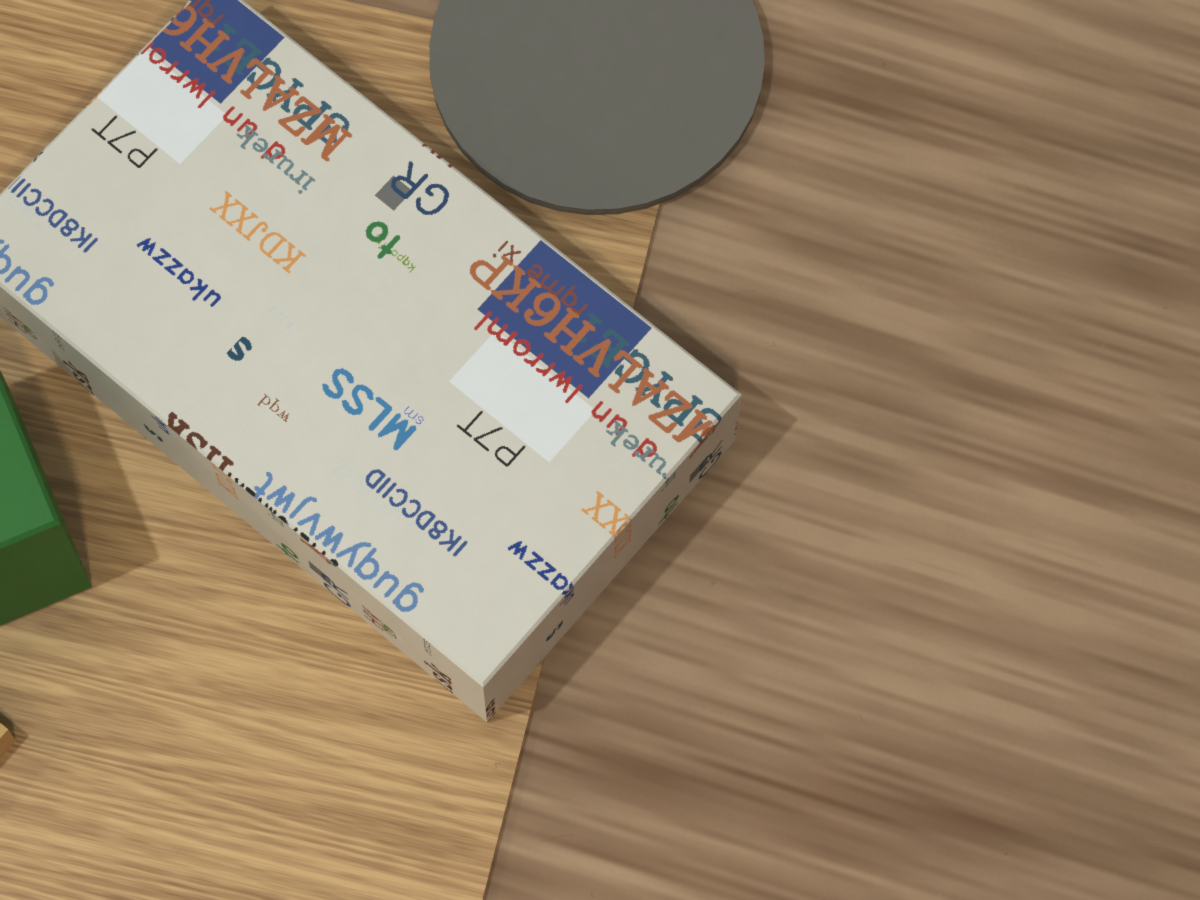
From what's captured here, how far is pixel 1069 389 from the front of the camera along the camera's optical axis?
2.881 feet

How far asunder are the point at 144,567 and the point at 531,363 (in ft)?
0.375

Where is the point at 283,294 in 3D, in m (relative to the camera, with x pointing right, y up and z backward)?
(-0.080, 0.039, -0.843)

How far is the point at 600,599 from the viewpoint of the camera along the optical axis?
0.859 meters

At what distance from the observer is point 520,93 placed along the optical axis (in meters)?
0.897

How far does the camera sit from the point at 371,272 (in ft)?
2.772

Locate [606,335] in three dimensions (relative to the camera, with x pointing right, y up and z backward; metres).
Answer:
(0.002, 0.029, -0.840)

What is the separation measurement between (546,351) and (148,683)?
5.19 inches

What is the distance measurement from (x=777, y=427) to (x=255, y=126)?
15.6 cm

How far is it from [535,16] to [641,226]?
6.6cm

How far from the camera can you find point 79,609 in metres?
0.855

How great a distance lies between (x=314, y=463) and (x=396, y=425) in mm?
22

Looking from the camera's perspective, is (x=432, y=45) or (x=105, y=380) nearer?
(x=105, y=380)

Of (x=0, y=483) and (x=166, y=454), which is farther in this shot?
(x=166, y=454)

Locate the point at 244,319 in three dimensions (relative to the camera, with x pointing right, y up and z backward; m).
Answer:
(-0.089, 0.033, -0.841)

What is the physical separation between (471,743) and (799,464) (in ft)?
0.370

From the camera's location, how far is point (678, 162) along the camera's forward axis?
0.891 meters

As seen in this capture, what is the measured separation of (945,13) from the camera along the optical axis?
91.2 cm

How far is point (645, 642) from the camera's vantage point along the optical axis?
856 millimetres

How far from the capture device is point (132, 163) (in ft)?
2.801

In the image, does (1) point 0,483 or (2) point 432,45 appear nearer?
(1) point 0,483
